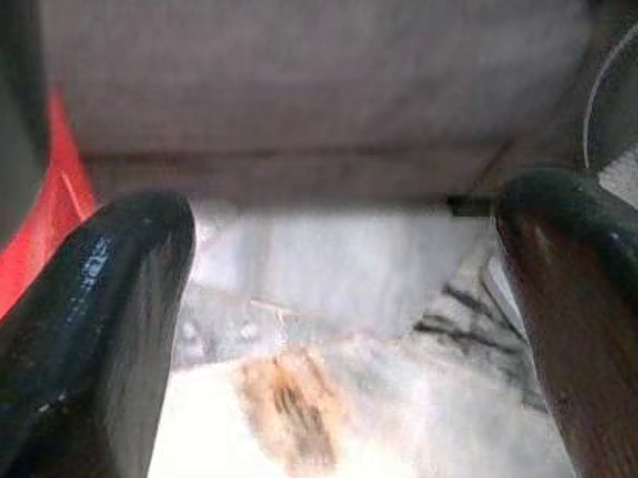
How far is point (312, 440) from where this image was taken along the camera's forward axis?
2.467ft

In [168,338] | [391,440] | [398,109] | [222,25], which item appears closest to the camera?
[168,338]

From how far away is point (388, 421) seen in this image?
0.79 meters

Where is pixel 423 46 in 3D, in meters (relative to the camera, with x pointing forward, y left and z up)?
(0.589, -0.098, 0.181)

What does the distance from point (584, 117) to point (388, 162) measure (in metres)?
0.23

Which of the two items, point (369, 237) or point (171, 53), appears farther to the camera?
point (369, 237)

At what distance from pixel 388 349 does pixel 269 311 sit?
0.17 m

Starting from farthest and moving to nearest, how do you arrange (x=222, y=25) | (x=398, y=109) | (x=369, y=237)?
1. (x=369, y=237)
2. (x=398, y=109)
3. (x=222, y=25)

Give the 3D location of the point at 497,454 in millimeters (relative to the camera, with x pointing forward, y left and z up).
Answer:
(793, -224, -271)

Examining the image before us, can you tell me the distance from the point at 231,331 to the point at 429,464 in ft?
0.97

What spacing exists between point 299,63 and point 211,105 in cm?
9.3

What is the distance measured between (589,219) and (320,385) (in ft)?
2.43

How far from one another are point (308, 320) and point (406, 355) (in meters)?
0.14

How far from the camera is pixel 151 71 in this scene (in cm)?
55.0

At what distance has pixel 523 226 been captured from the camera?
3.67 inches

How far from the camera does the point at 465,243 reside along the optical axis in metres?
0.97

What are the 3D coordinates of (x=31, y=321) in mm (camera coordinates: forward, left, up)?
(61, 29, -9)

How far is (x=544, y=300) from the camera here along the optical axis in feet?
0.29

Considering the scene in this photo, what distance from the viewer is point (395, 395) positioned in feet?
2.65

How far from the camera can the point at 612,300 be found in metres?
0.07

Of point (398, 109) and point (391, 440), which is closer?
point (398, 109)

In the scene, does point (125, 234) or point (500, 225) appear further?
point (500, 225)

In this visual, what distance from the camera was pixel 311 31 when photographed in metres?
0.56
